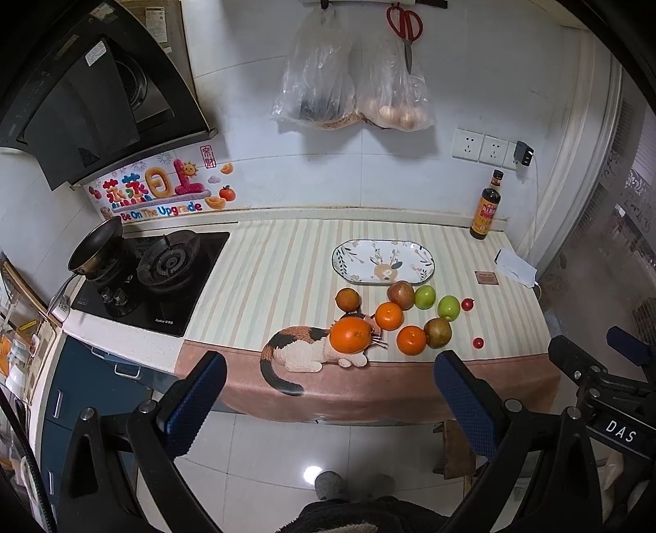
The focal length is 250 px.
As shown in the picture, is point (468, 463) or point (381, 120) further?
point (468, 463)

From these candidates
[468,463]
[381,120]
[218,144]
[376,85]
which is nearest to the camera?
[376,85]

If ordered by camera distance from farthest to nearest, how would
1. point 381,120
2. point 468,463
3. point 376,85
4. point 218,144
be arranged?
point 468,463 > point 218,144 > point 381,120 > point 376,85

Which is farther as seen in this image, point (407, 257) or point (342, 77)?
point (407, 257)

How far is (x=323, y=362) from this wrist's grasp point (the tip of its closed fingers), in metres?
0.40

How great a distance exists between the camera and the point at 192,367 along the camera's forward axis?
0.49 m

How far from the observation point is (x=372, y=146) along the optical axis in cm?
60.9

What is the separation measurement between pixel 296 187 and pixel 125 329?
0.69 m

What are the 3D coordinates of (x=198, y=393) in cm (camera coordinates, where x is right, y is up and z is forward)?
(-5.2, -4.6, 8.2)

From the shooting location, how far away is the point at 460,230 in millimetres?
757

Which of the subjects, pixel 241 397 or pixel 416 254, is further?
pixel 416 254

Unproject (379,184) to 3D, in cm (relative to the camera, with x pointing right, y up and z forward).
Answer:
(14.7, 28.1, 70.3)

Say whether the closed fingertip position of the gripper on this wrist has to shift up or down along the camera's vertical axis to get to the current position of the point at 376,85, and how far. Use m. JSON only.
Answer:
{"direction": "up", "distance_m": 0.442}

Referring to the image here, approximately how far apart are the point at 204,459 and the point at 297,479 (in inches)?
19.45

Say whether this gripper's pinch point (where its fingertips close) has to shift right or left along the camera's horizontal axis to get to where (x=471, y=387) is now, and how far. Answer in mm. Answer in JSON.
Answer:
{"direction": "right", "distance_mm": 55}

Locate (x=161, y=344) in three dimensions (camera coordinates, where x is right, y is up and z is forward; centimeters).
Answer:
(-43.7, -17.1, 52.9)

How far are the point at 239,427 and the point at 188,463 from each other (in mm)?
394

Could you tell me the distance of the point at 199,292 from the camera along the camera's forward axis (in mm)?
634

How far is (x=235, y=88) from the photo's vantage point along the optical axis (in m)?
0.48

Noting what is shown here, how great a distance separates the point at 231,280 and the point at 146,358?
329 mm

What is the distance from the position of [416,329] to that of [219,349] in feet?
1.44

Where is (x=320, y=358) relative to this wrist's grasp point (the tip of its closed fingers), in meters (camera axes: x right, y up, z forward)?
(-0.019, -0.132, 0.377)

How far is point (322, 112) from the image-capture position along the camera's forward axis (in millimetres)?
454

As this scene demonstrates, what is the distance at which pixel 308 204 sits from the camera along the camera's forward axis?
78.3 cm

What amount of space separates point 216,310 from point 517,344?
0.77 metres

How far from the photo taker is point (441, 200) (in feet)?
2.36

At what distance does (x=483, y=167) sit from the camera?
0.60 meters
